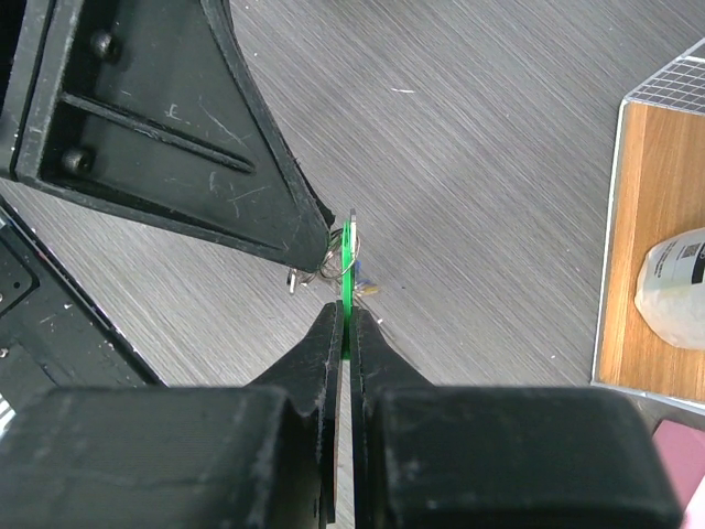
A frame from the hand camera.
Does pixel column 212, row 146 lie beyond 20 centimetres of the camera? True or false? False.
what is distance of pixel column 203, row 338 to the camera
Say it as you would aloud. Forty-one centimetres.
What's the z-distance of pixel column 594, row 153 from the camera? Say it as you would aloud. Forty-five centimetres.
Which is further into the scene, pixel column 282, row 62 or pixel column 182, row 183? Pixel column 282, row 62.
